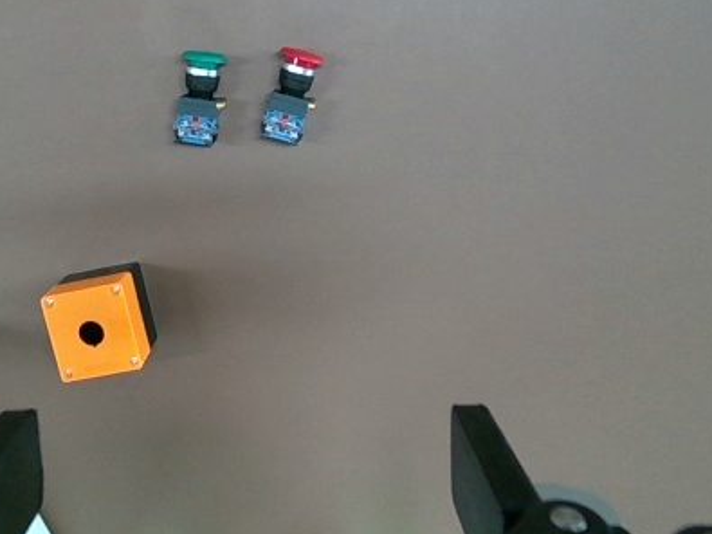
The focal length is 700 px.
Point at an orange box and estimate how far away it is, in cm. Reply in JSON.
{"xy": [98, 314], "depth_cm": 58.3}
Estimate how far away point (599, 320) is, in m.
0.638
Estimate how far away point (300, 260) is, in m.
0.636
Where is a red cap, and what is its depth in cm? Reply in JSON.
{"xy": [301, 58], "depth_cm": 58.2}
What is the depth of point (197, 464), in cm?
67.1
